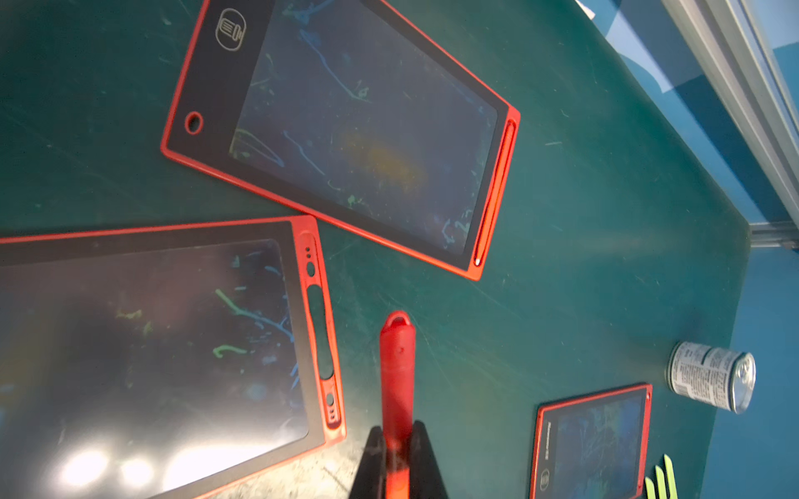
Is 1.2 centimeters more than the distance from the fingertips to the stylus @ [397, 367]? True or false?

False

